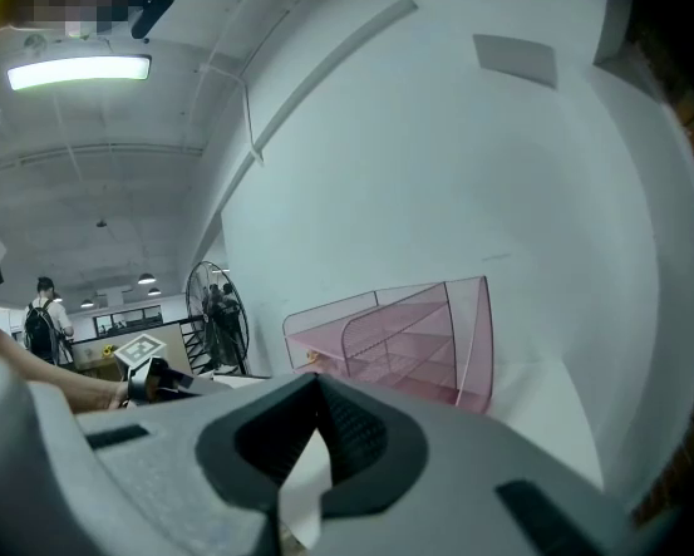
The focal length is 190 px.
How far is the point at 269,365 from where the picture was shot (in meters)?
1.407

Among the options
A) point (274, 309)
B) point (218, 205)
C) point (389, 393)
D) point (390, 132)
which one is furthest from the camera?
point (218, 205)

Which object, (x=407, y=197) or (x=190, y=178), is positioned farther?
(x=190, y=178)

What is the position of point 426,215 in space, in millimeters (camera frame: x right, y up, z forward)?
(244, 191, 554)

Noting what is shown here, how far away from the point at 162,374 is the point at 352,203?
0.742 meters

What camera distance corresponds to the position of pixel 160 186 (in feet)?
7.185

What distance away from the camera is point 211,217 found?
1.804 meters

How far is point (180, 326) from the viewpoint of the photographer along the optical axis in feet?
6.423

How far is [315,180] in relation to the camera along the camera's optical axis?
81.9cm

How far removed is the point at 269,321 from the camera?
128.7cm

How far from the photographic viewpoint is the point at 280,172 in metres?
0.980

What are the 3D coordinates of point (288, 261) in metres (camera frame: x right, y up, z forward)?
(-0.332, 0.094, 1.033)

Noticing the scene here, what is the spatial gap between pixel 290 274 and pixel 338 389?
3.280 ft

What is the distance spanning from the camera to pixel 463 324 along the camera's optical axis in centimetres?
40.2

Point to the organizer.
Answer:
(412, 340)

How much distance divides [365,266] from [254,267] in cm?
98.3

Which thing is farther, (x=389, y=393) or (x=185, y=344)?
(x=185, y=344)

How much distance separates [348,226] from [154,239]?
16.360ft
